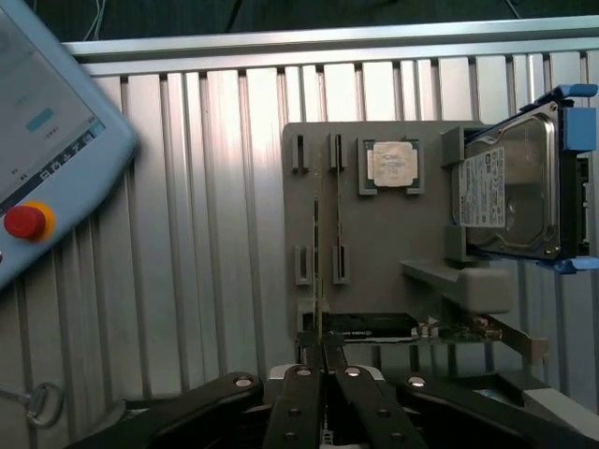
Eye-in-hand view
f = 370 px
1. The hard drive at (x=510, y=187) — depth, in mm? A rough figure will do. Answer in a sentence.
Its depth is about 268 mm.
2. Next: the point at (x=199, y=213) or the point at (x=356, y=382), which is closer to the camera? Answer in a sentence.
Pretty sure it's the point at (x=356, y=382).
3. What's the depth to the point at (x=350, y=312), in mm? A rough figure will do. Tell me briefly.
Approximately 348 mm.
